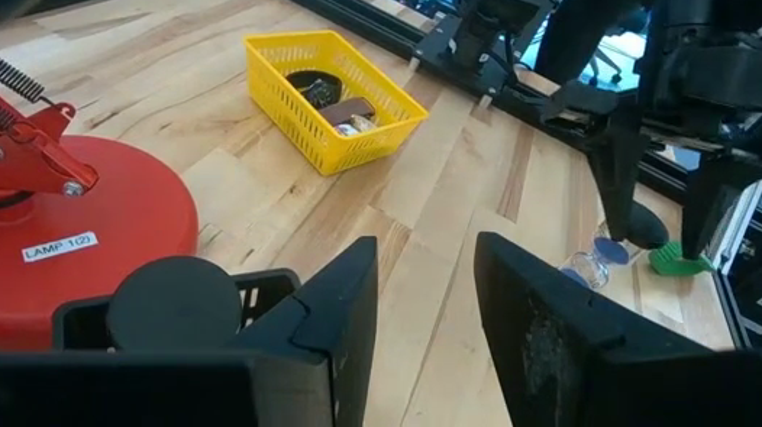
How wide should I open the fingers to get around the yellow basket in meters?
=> 0.163 m
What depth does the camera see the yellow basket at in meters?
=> 0.463 m
